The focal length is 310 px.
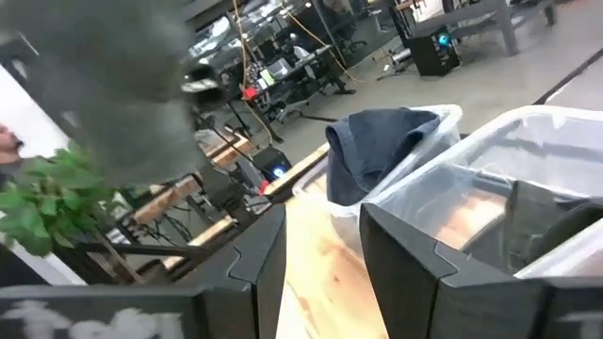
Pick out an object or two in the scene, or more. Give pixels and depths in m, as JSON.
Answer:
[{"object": "blue hat", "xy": [378, 141], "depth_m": 0.508}]

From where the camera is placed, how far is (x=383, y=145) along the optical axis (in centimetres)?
50.3

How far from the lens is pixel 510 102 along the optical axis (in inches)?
90.75

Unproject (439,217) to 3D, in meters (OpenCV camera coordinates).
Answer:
(0.205, 0.072, 0.449)

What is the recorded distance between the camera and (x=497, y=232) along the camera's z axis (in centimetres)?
34.1

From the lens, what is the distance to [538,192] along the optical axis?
1.088ft

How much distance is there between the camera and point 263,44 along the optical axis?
459.7 centimetres

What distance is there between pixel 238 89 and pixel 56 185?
167.55 inches

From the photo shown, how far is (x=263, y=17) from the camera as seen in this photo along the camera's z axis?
4.496 metres

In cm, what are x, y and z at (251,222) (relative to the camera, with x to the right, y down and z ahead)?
(-13.3, 14.8, 83.3)

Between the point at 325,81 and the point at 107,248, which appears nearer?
the point at 107,248

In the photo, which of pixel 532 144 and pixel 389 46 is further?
pixel 389 46

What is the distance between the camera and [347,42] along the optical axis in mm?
4848

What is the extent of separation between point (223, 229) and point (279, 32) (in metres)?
4.288

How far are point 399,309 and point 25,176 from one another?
65.4cm

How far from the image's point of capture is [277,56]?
4.681m

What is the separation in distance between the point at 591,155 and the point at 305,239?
476mm

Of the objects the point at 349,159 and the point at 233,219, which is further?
the point at 233,219
